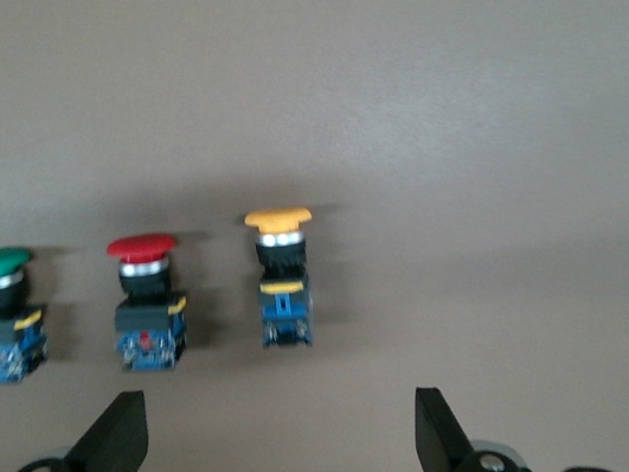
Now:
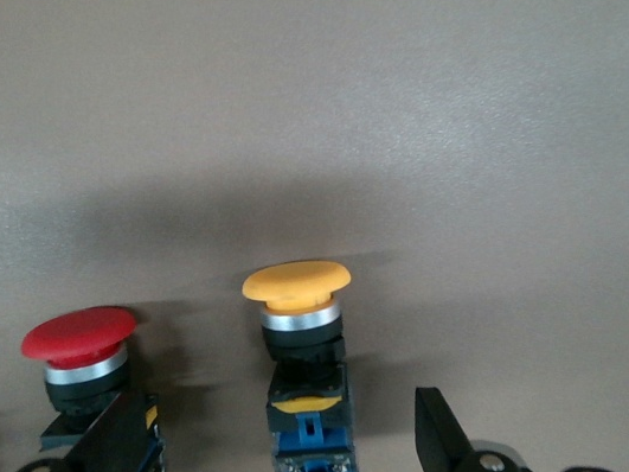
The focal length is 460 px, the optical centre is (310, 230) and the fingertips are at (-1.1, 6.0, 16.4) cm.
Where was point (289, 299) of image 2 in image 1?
[273, 224]
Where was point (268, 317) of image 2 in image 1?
[259, 237]
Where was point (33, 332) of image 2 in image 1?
[112, 243]
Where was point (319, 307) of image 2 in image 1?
[291, 231]
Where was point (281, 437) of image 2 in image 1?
[265, 309]
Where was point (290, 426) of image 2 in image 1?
[271, 302]
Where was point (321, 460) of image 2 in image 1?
[289, 325]
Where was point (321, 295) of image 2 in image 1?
[293, 224]
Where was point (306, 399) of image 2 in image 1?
[281, 285]
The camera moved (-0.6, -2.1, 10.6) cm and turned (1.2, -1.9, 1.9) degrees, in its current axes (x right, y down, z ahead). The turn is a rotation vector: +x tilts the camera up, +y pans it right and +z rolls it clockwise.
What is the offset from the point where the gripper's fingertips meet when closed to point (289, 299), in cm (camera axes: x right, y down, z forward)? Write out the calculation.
Match in image 1: (273, 224)
Lens distortion: small
Without the rotation = (273, 224) rotated by (-1.2, 1.9, -1.9) degrees = (288, 235)
Shift in y = 235 - 299 = -64 px
Pixels from centre = 235 - 230 = 5 px
Depth = (focal length * move down - pixels from centre * move ahead) / shift = (460 * (-2.1) - 5 * 10.6) / (-64) = (-966 - 53) / (-64) = -1019 / (-64) = 15.9 cm
Right of the camera = (x - centre x) * depth / focal length = (289 - 310) * 15.9 / 460 = -0.7 cm
Down from the camera = (y - centre y) * depth / focal length = (299 - 230) * 15.9 / 460 = 2.4 cm
Offset = (right, down, depth) - fingertips = (-0.7, 2.4, 15.9) - (-1.1, 6.0, 16.4) = (0.4, -3.6, -0.5) cm
Is that point where the fingertips would close? no
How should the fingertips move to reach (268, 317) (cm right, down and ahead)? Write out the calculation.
Match in image 1: (259, 237)
Lens distortion: small
Without the rotation = (259, 237) rotated by (-1.2, 1.9, -1.9) degrees = (275, 248)
Shift in y = 248 - 317 = -69 px
Pixels from centre = 248 - 230 = 18 px
Depth = (focal length * move down - pixels from centre * move ahead) / shift = (460 * (-2.1) - 18 * 10.6) / (-69) = (-966 - 190.8) / (-69) = -1156.8 / (-69) = 16.8 cm
Right of the camera = (x - centre x) * depth / focal length = (268 - 310) * 16.8 / 460 = -1.5 cm
Down from the camera = (y - centre y) * depth / focal length = (317 - 230) * 16.8 / 460 = 3.2 cm
Offset = (right, down, depth) - fingertips = (-1.5, 3.2, 16.8) - (-1.1, 6.0, 16.4) = (-0.4, -2.8, 0.4) cm
Is that point where the fingertips would close? no
